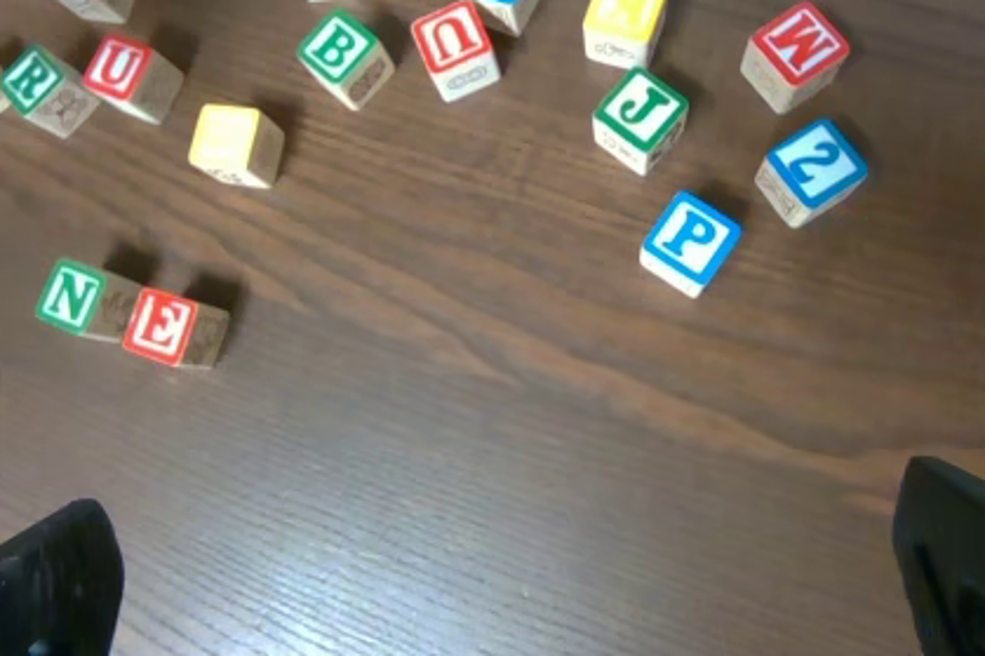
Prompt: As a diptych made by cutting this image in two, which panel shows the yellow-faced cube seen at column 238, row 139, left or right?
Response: Left

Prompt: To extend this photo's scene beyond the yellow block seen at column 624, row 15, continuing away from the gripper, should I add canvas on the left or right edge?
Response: Right

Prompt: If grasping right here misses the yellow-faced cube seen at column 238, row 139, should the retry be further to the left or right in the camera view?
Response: Left

